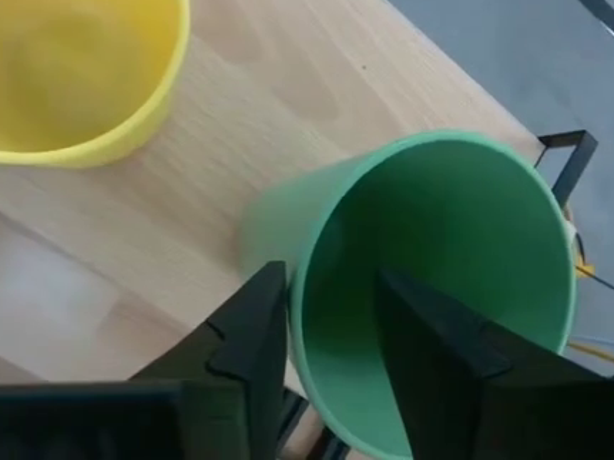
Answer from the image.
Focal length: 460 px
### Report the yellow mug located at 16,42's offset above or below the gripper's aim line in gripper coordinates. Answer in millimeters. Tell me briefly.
You'd move 51 mm up.

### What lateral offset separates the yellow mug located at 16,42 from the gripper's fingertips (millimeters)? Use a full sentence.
I need to move sideways to line up with the yellow mug located at 16,42, and the move is 129 mm left.

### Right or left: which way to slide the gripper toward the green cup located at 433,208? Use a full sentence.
With respect to the fingers, the green cup located at 433,208 is located on the right.

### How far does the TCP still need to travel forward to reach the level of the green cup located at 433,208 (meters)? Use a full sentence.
The approach depth from the fingertips to the green cup located at 433,208 is about 0.052 m.

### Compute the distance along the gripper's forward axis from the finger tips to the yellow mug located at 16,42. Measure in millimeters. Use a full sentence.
Counting only the direction the gripper points, the yellow mug located at 16,42 is ahead of the jaw tips by 108 mm.

